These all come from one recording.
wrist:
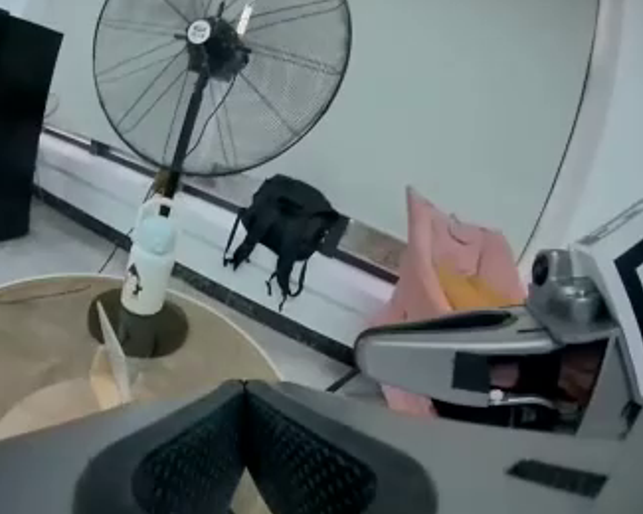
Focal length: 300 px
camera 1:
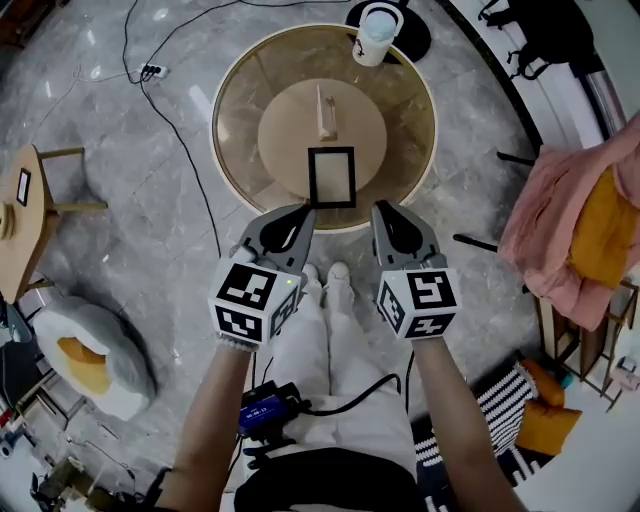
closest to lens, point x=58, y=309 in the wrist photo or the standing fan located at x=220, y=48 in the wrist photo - point x=58, y=309 in the wrist photo
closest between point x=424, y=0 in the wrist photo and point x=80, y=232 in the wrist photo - point x=424, y=0 in the wrist photo
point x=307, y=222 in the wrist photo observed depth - 1.32m
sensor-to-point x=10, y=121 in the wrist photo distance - 0.74m
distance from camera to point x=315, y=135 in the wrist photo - 1.39m
